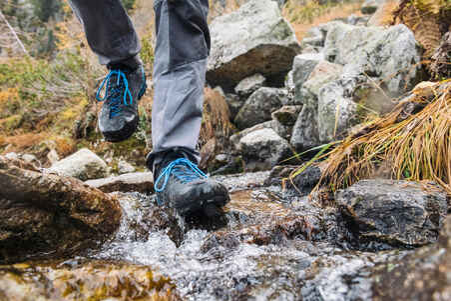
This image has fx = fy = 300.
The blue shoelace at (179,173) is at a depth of 73.9 cm.
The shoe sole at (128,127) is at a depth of 82.7 cm.
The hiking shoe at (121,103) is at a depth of 85.9 cm.
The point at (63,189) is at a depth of 62.5 cm.
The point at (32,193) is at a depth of 57.9 cm.
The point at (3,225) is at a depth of 55.4 cm.
